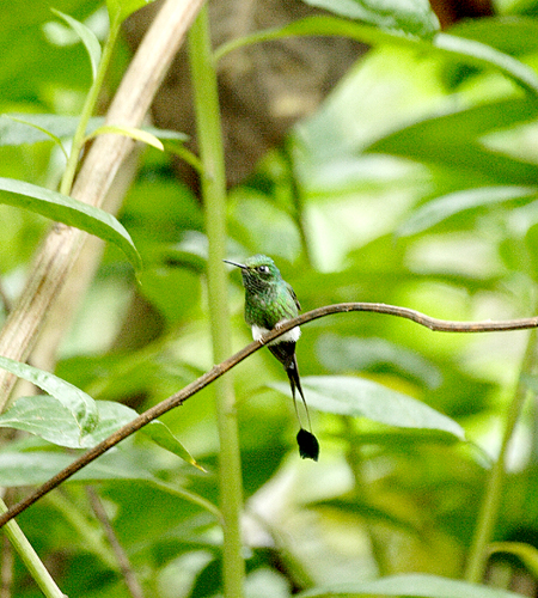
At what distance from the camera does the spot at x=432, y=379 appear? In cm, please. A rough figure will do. 93cm, roughly.
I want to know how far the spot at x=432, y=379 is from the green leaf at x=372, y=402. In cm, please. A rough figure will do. I'd say 29cm.
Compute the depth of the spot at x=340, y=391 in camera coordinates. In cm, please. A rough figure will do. Roughly 65cm from the viewpoint.
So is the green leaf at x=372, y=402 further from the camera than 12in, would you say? yes
